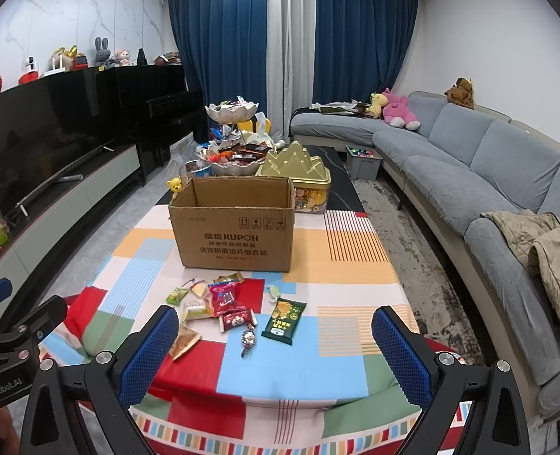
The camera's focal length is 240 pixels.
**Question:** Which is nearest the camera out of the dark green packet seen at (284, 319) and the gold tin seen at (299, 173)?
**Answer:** The dark green packet.

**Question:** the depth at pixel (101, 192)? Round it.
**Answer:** Roughly 128 centimeters.

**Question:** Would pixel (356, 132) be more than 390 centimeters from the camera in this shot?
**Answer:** No.

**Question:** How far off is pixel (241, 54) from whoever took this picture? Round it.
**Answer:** Roughly 219 centimeters.

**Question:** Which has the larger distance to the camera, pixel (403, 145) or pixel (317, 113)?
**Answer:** Pixel (317, 113).

